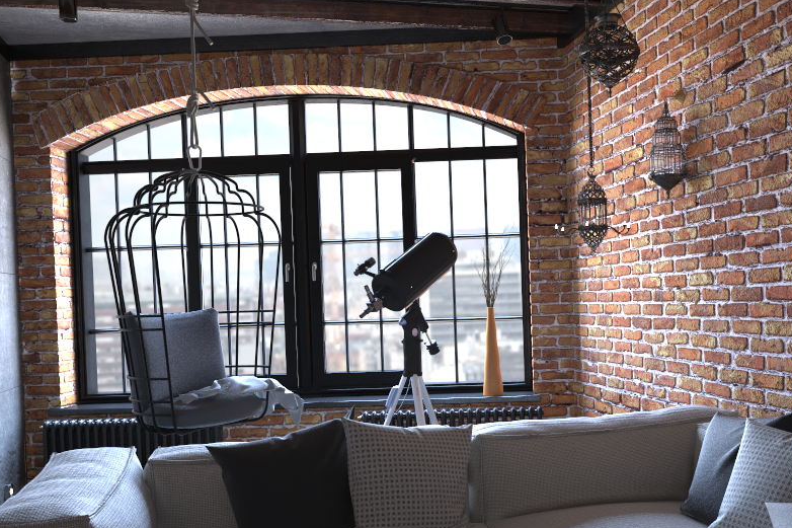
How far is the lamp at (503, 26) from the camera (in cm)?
496.2
